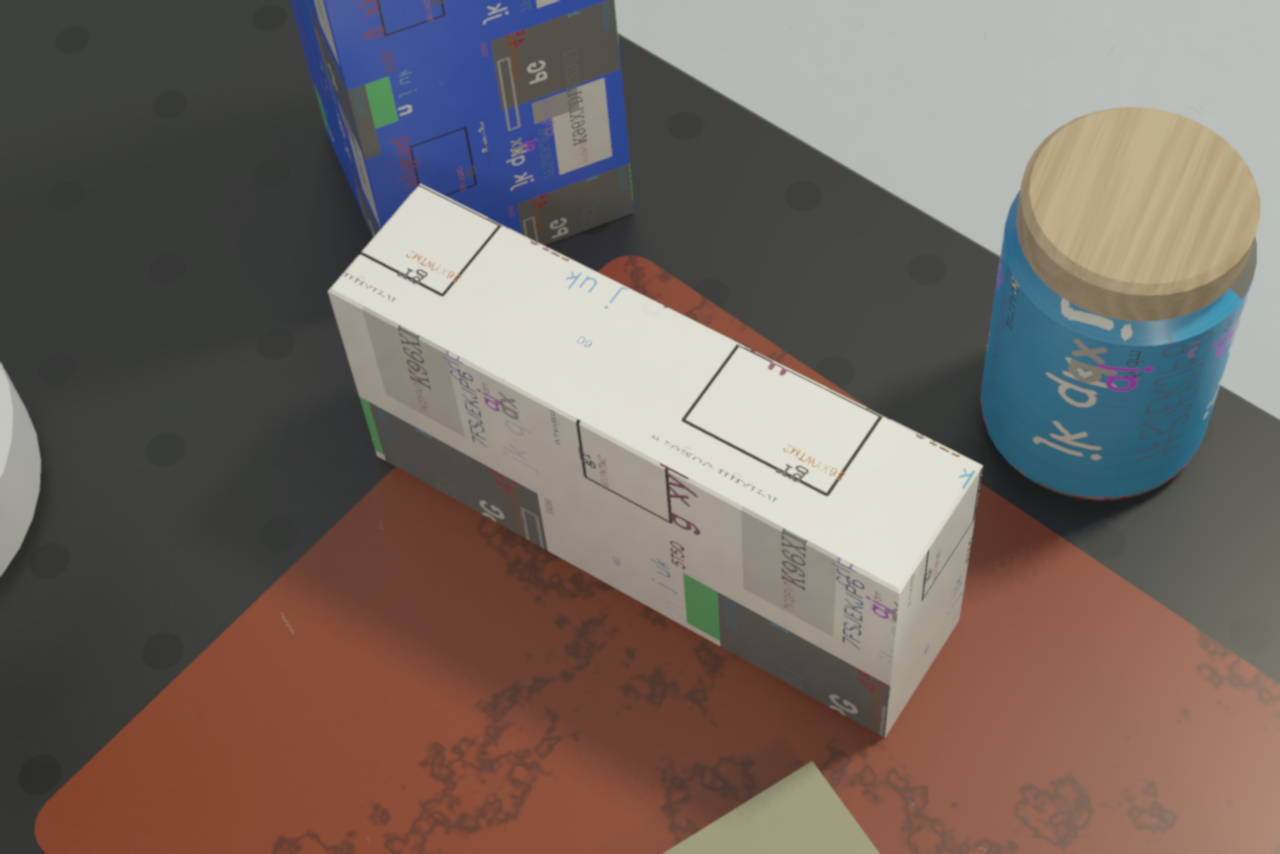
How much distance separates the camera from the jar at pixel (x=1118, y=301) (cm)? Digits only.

53.3

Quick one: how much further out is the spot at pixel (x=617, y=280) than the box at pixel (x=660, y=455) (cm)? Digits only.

13.0

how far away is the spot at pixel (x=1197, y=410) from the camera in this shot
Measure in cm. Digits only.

58.3

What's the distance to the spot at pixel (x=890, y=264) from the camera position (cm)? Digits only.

66.0

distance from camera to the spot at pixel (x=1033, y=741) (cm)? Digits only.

57.8

